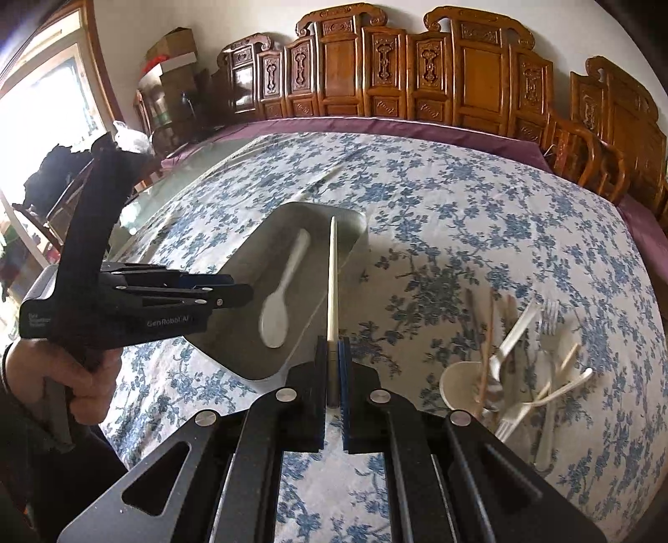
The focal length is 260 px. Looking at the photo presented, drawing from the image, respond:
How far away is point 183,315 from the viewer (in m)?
0.121

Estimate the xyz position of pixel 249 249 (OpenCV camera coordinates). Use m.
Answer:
(-0.095, -0.038, 0.283)

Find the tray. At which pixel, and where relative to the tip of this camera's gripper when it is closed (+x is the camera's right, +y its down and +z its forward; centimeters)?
[250, 346], offset (-8.5, 3.0, 12.1)

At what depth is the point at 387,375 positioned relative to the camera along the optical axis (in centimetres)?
21.4

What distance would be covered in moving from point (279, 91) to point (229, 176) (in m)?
1.114

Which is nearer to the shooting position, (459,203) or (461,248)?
(461,248)

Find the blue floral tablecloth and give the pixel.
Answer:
[459,217]

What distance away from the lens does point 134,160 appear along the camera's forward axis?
9.2cm

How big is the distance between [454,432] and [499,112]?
4.201 ft

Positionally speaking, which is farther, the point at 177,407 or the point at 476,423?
the point at 177,407

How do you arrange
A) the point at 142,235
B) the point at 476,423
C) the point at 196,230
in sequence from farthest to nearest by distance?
the point at 142,235 > the point at 196,230 > the point at 476,423

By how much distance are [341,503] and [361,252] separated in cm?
23.8

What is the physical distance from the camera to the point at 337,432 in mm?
187

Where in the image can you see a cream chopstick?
[332,284]

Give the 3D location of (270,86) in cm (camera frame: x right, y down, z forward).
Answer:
(-38.2, -120.1, 121.0)

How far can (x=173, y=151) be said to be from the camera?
1.294m

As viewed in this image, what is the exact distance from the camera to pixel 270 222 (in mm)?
304

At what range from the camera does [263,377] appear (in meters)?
0.228

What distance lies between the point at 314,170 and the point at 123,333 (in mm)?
464

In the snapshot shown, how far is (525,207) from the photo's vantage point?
33.6 centimetres
